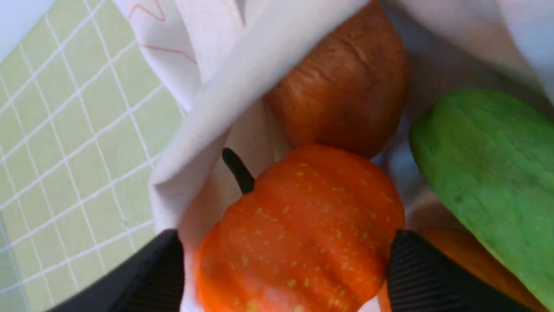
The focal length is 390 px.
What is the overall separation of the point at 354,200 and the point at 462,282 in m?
0.039

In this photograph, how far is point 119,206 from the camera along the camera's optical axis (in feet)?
1.012

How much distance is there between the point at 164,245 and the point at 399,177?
12.5 centimetres

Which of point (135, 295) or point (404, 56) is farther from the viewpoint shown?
point (404, 56)

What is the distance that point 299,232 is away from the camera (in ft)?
0.366

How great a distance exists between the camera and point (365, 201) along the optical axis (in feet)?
0.389

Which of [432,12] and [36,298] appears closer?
[432,12]

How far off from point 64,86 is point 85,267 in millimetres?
156

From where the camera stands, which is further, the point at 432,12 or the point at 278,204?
the point at 432,12

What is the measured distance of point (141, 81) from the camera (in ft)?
0.919

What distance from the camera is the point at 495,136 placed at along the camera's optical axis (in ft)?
0.423

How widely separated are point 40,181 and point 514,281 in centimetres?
37.9

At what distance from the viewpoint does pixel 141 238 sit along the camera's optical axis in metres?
0.298

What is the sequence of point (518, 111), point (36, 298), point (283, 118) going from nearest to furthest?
point (518, 111) → point (283, 118) → point (36, 298)

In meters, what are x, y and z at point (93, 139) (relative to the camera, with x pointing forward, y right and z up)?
(0.316, -0.149, 0.017)

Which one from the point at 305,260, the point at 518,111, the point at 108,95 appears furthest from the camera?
the point at 108,95

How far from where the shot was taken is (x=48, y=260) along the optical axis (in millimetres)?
371

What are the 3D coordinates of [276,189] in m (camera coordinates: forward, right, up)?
(0.121, -0.001, -0.009)

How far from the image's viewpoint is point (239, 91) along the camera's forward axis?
0.108 metres

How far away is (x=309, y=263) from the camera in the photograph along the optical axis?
107 millimetres

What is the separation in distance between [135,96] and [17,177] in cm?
19.3

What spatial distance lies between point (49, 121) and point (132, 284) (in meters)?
0.319

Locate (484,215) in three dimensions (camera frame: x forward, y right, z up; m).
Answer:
(0.129, 0.067, -0.018)
